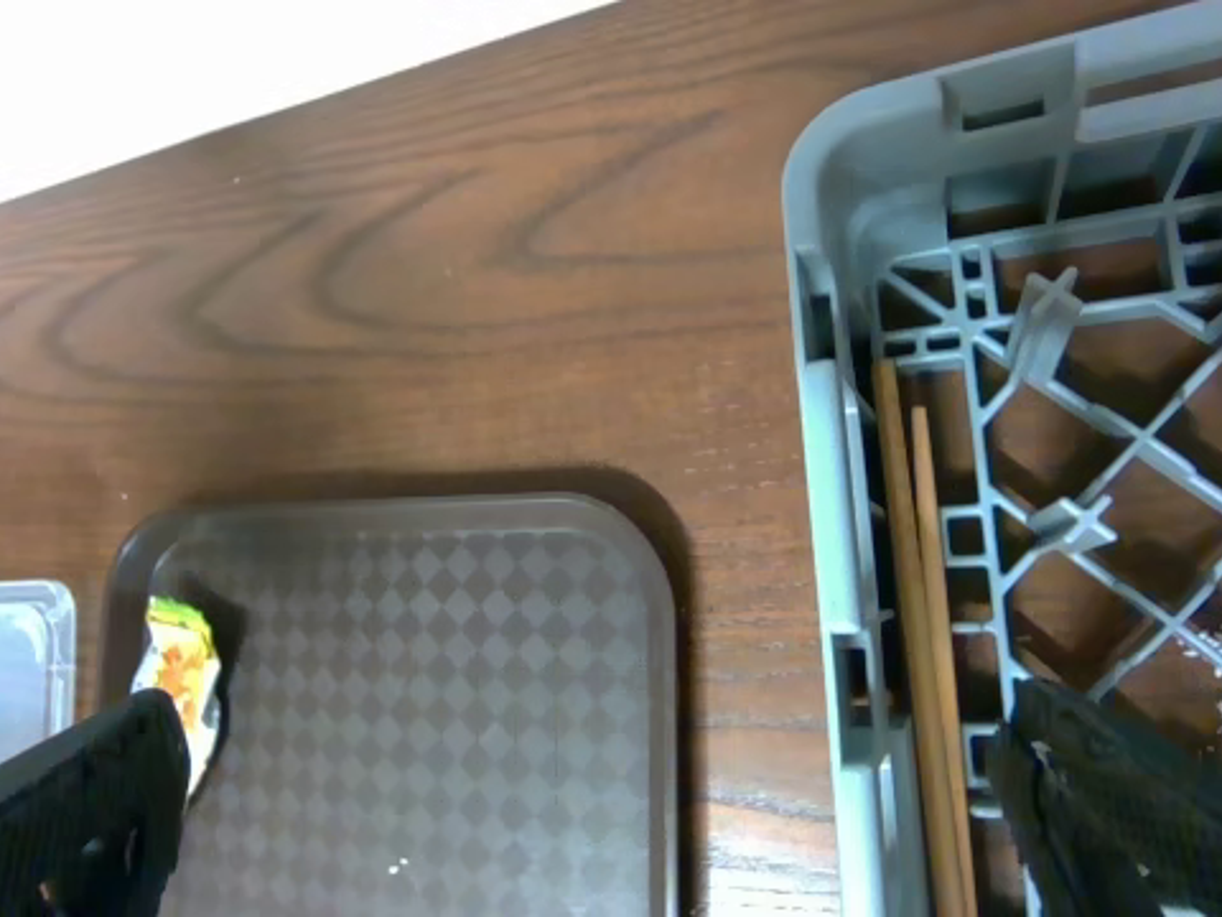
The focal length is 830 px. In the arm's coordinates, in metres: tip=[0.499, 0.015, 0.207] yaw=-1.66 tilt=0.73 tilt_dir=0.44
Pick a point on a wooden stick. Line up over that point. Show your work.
Wooden stick: at (894, 447)
Spot straight below the gripper: (831, 660)
Error right in the image ≈ 0.026 m
Error up in the image ≈ 0.071 m
Image right, in the arm's axes = (cos(yaw), sin(yaw)) = (cos(-1.66), sin(-1.66)) = (-0.089, -0.996)
Image up, in the arm's axes = (-sin(yaw), cos(yaw)) = (0.996, -0.089)
Move = error right × image right + error up × image up = 0.026 × (-0.089, -0.996) + 0.071 × (0.996, -0.089) = (0.068, -0.032) m
New position = tip + move = (0.499, 0.015) + (0.068, -0.032) = (0.567, -0.017) m
Length of the move = √(0.068² + (-0.032)²) = 0.075 m
Lined up before the move (within 0.02 m)? 0.075 ≥ 0.02, so no
